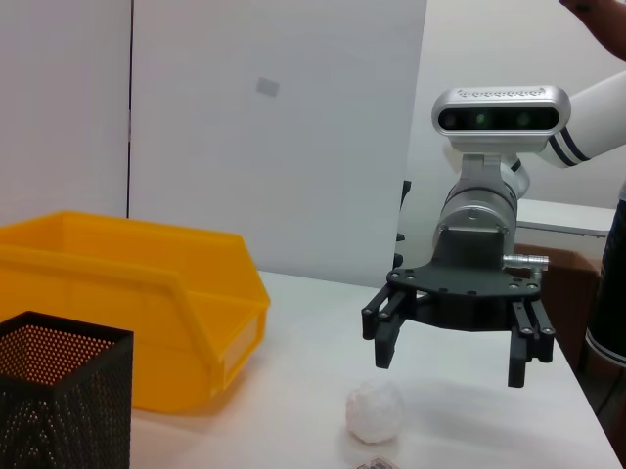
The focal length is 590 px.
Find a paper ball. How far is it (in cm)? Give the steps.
Location: (375, 410)
Endpoints: (374, 380), (374, 444)
Size in the image = 444 - 380 = 64 px
Physical size: about 5.4 cm
Distance from the camera = focal length * physical size / size in the image = 590 * 5.4 / 64 = 49.8 cm
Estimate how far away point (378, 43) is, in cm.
80.4
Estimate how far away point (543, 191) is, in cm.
247.0
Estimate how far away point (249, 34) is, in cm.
81.8
